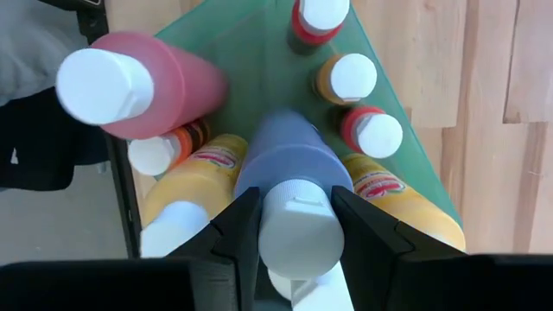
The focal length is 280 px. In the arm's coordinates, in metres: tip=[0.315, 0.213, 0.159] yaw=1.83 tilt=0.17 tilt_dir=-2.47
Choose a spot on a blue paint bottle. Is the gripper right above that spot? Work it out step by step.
Blue paint bottle: at (289, 164)
Where the gripper would land: (302, 200)
Error right in the image ~ -0.005 m
Error up in the image ~ 0.014 m
Image right, in the arm's axes = (cos(yaw), sin(yaw)) = (cos(1.83), sin(1.83)) = (-0.256, 0.967)
Image up, in the arm's axes = (-sin(yaw), cos(yaw)) = (-0.967, -0.256)
Move = error right * image right + error up * image up = -0.005 * (-0.256, 0.967) + 0.014 * (-0.967, -0.256) = (-0.012, -0.008) m
Goal = tip + move = (0.315, 0.213) + (-0.012, -0.008) = (0.303, 0.205) m
Length of the move = sqrt((-0.012)**2 + (-0.008)**2) = 0.014 m
Lined up (within 0.02 m)? 0.014 < 0.02, so yes
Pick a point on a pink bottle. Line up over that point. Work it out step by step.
Pink bottle: at (148, 82)
Where the gripper would land: (302, 200)
Error right in the image ~ -0.065 m
Error up in the image ~ 0.046 m
Image right, in the arm's axes = (cos(yaw), sin(yaw)) = (cos(1.83), sin(1.83)) = (-0.256, 0.967)
Image up, in the arm's axes = (-sin(yaw), cos(yaw)) = (-0.967, -0.256)
Move = error right * image right + error up * image up = -0.065 * (-0.256, 0.967) + 0.046 * (-0.967, -0.256) = (-0.028, -0.075) m
Goal = tip + move = (0.315, 0.213) + (-0.028, -0.075) = (0.287, 0.138) m
Length of the move = sqrt((-0.028)**2 + (-0.075)**2) = 0.080 m
Lined up before moving (within 0.02 m)? 0.080 >= 0.02, so no
